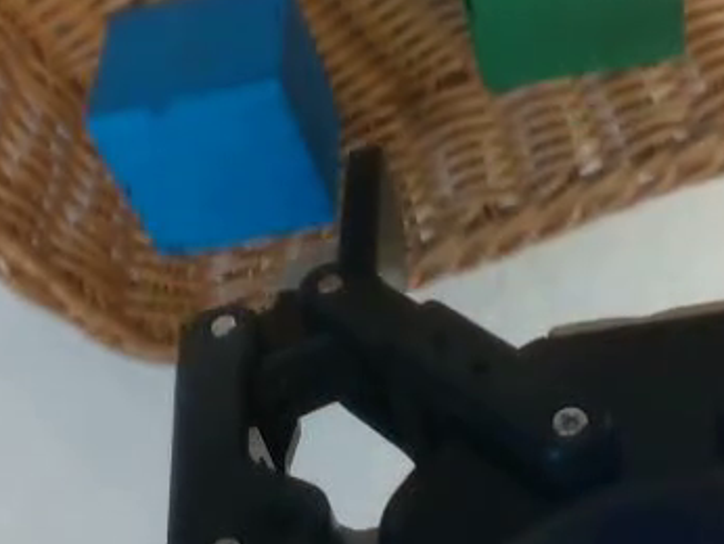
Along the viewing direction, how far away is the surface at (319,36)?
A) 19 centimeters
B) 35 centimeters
B) 35 centimeters

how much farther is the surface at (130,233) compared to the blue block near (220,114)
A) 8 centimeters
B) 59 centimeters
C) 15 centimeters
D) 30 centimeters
A) 8 centimeters

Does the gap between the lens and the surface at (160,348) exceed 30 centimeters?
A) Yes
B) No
A) Yes

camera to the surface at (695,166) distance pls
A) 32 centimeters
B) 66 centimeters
A) 32 centimeters

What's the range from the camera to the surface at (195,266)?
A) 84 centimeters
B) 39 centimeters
B) 39 centimeters

